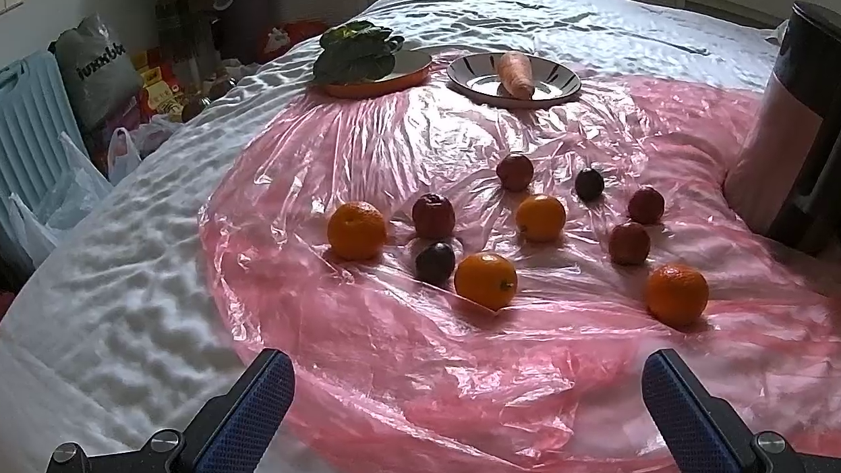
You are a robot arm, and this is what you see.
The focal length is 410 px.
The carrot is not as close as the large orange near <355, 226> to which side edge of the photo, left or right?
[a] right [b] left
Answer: [b]
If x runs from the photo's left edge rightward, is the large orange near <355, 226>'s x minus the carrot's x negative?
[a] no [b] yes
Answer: [b]
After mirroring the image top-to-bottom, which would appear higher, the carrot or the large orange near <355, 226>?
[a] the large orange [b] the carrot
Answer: [a]
